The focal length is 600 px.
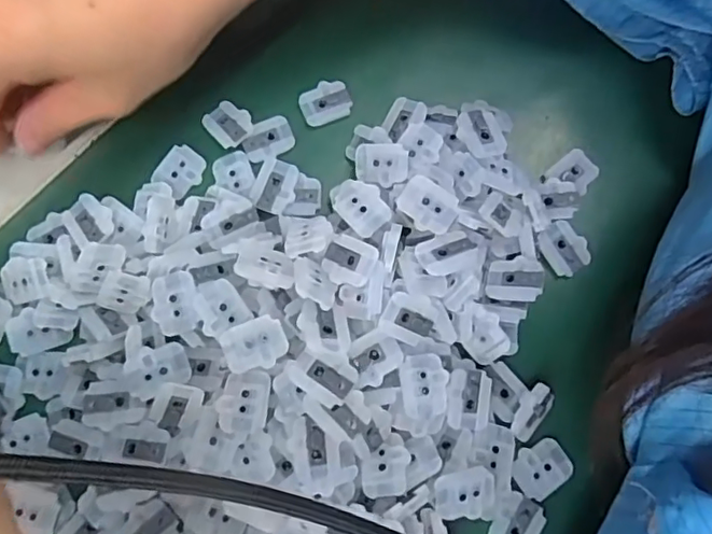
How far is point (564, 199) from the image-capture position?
0.248 metres

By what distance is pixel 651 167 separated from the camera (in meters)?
0.266

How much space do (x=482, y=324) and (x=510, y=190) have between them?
5.4 centimetres

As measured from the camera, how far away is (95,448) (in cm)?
22.0

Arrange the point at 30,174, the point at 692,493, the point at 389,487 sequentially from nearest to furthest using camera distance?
the point at 692,493 < the point at 389,487 < the point at 30,174

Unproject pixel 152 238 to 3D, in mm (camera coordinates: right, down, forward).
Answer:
(-76, -11, 225)

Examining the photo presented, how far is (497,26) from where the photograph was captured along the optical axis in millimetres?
271

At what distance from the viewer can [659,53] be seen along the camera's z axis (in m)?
0.261

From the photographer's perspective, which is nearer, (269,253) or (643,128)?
(269,253)

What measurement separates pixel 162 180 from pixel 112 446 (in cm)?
10.3

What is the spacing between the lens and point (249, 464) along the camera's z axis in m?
0.215

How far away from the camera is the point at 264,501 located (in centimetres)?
17.5

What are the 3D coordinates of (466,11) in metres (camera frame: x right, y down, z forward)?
(0.051, -0.117, 0.267)

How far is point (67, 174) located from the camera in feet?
0.819

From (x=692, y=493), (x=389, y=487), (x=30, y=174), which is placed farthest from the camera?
(x=30, y=174)

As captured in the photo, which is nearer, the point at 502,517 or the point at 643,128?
the point at 502,517

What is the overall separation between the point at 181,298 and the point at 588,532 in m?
0.169

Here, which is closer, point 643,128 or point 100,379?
point 100,379

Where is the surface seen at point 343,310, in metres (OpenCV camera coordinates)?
(-0.005, 0.015, 0.219)

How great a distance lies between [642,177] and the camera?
0.268m

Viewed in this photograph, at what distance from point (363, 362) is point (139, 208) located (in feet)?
0.361

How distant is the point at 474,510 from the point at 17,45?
21.2 centimetres
